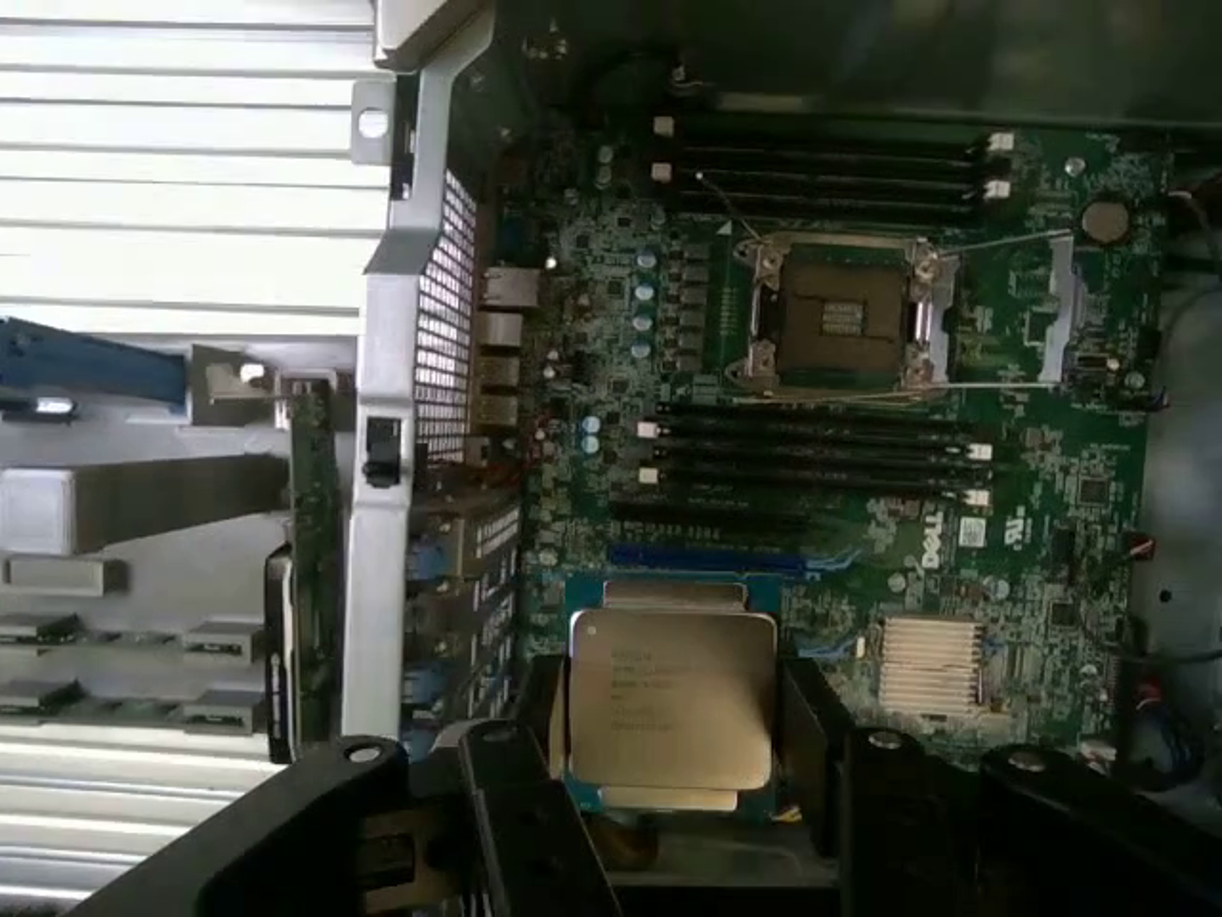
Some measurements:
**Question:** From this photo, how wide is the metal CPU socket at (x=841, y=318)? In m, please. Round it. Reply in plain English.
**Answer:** 0.06 m

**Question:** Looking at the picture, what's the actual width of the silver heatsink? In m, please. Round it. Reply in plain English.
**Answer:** That'd be about 0.04 m.

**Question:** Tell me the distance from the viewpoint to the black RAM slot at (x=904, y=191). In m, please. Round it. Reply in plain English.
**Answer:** Looks like 0.34 m.

